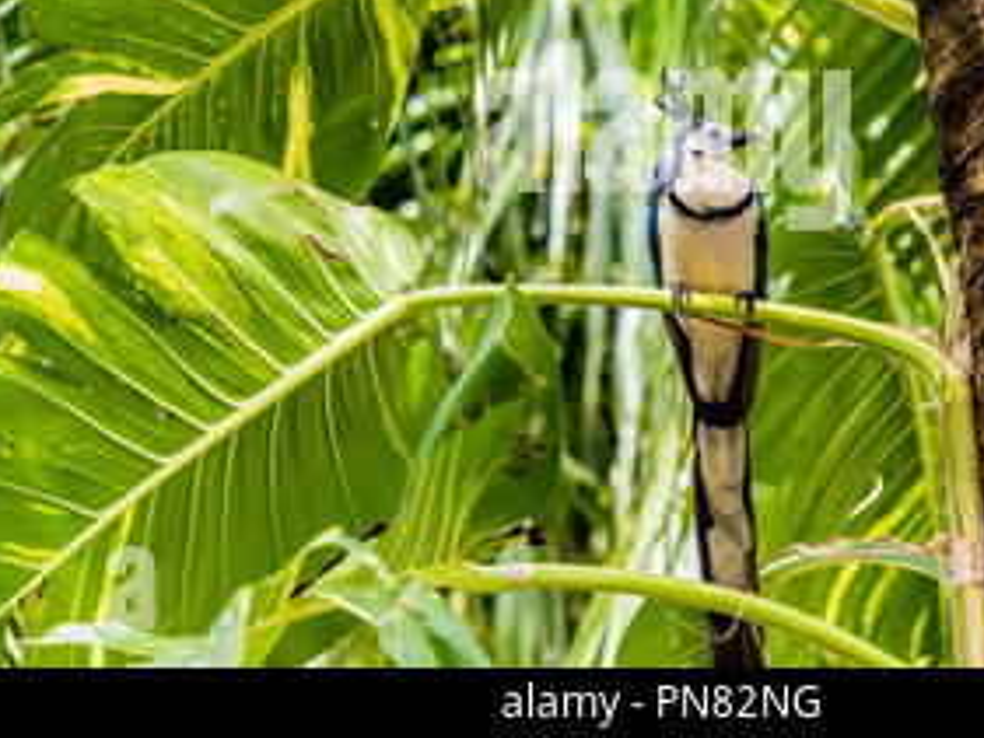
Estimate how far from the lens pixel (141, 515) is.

1.56 meters

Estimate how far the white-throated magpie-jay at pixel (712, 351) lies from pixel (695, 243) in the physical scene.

0.13 meters

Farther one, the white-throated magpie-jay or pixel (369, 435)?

The white-throated magpie-jay

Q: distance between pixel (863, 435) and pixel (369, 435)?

0.36 meters

